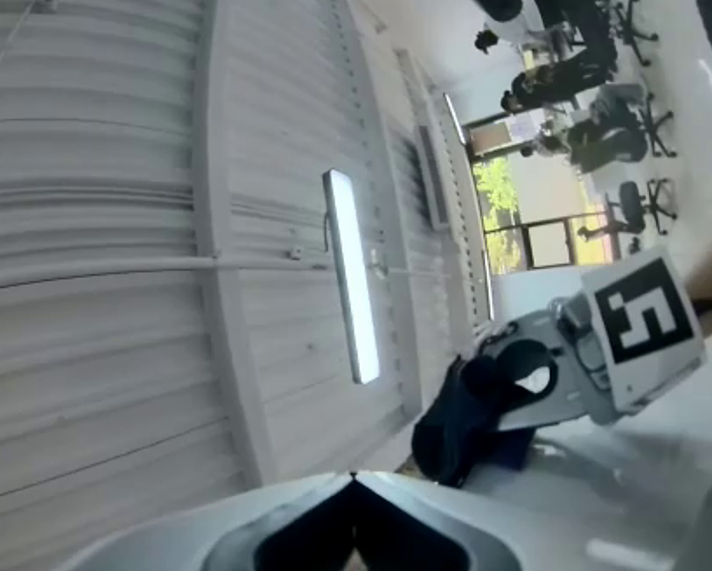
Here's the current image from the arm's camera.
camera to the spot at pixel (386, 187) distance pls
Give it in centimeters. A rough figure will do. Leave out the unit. 248
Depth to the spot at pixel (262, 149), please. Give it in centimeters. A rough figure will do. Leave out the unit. 156
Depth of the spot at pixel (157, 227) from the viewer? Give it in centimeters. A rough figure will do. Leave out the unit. 102
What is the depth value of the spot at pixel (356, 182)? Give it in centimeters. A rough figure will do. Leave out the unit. 233
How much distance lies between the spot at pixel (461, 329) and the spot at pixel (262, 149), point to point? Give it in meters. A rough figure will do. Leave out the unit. 3.14
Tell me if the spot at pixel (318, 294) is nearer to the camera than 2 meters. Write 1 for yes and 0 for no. 1
